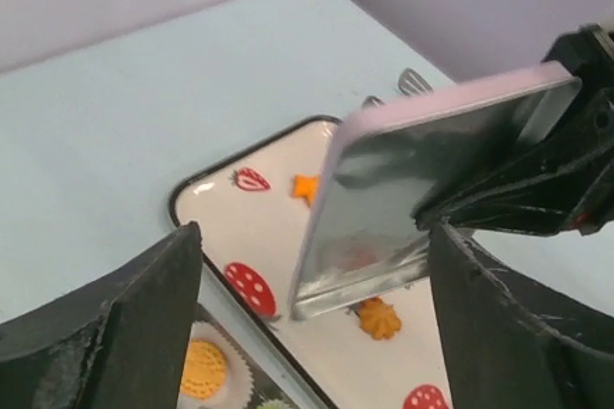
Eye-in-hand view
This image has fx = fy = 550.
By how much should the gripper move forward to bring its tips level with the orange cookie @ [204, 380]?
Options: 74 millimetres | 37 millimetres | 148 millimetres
74 millimetres
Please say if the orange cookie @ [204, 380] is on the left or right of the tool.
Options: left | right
left
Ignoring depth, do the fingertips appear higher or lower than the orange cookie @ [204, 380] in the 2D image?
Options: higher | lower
higher
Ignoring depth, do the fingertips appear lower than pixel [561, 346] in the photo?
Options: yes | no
no
